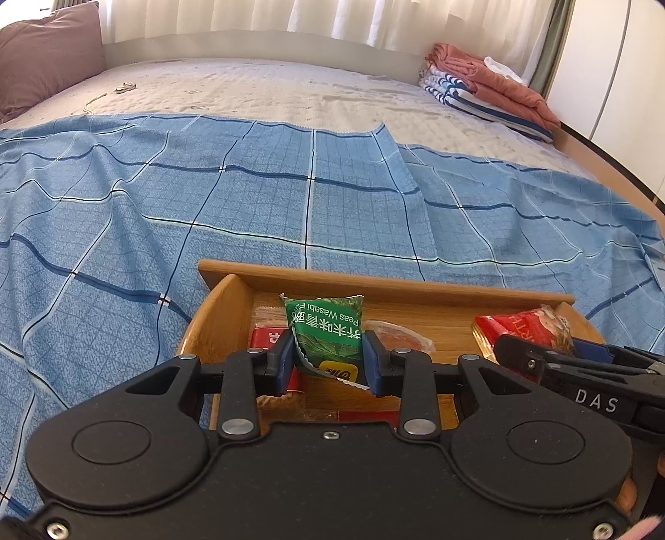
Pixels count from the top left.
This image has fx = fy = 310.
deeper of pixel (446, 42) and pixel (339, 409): pixel (446, 42)
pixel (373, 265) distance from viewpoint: 281 millimetres
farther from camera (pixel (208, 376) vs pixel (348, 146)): pixel (348, 146)
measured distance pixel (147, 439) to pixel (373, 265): 248 millimetres
